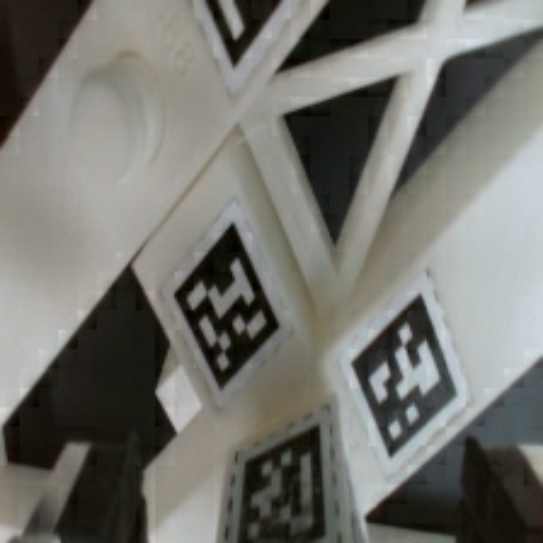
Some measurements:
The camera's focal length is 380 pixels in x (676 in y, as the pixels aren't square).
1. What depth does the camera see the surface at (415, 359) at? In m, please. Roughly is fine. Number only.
0.10
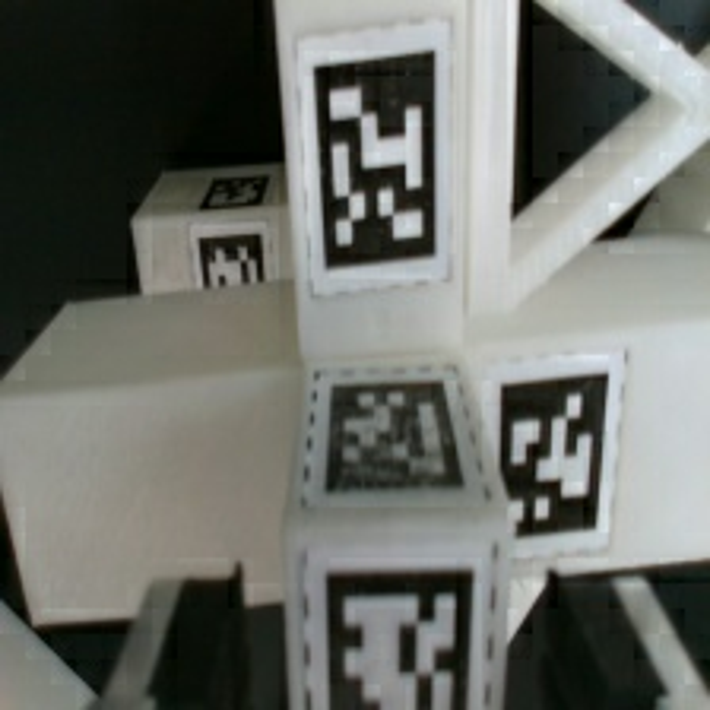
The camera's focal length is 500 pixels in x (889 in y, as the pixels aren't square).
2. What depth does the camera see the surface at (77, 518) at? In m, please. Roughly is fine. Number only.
0.10
